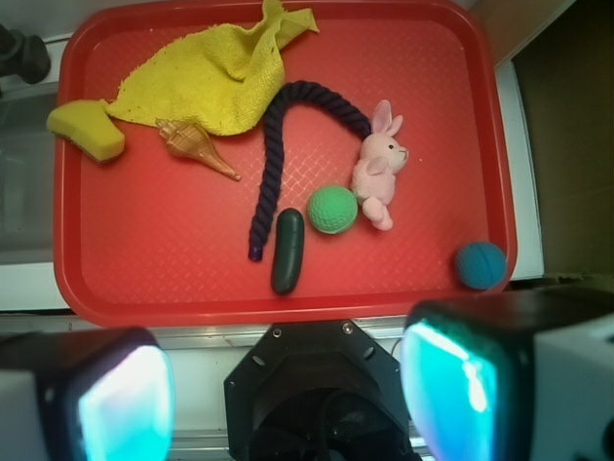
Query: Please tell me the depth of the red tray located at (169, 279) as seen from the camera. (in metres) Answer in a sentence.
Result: The red tray located at (169, 279) lies at roughly 0.27m from the camera.
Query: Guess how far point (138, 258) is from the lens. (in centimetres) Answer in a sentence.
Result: Point (138, 258) has a depth from the camera of 27cm.
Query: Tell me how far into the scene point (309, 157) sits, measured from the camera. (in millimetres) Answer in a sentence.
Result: Point (309, 157) lies at roughly 290mm from the camera.
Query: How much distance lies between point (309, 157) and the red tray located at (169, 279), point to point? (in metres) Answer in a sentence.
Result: Measured point to point, point (309, 157) and the red tray located at (169, 279) are 0.16m apart.
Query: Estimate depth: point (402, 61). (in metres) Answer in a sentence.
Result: Point (402, 61) sits 0.30m from the camera.
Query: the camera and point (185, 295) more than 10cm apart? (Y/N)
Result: Y
